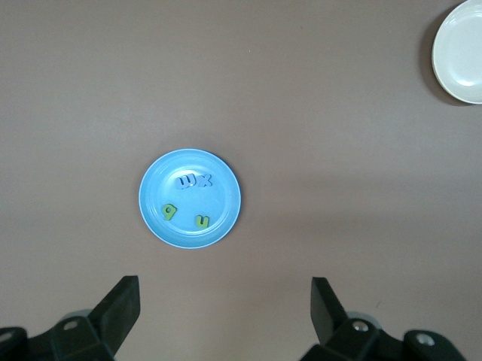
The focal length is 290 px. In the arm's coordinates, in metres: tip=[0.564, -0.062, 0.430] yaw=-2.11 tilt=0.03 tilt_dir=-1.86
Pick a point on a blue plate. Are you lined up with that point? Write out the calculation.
Blue plate: pixel (190, 193)
Spot straight below the gripper: (231, 198)
Gap right in the picture ≈ -0.084 m
Gap up in the picture ≈ 0.009 m
Picture right, in the arm's axes = (cos(yaw), sin(yaw)) = (cos(-2.11), sin(-2.11)) = (-0.513, -0.858)
Picture up, in the arm's axes = (-sin(yaw), cos(yaw)) = (0.858, -0.513)
Move = gap right * picture right + gap up * picture up = -0.084 * (-0.513, -0.858) + 0.009 * (0.858, -0.513) = (0.051, 0.067) m
Target = tip + move = (0.564, -0.062) + (0.051, 0.067) = (0.615, 0.005) m
Distance to move = sqrt(0.051^2 + 0.067^2) = 0.084 m
Lined up (within 0.02 m)? 0.084 >= 0.02, so no
